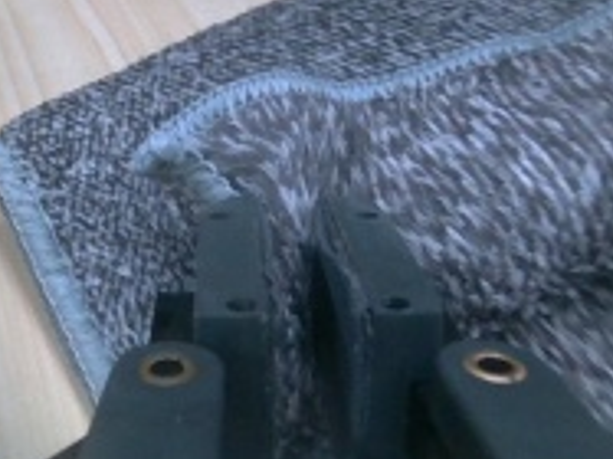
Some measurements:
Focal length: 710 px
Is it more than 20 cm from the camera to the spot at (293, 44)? No
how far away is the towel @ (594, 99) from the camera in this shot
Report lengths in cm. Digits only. 12.3
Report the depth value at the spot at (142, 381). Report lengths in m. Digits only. 0.068
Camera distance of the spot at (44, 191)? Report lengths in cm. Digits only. 13.3
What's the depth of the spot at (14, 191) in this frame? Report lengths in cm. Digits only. 13.2
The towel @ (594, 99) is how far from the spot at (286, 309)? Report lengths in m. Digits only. 0.064
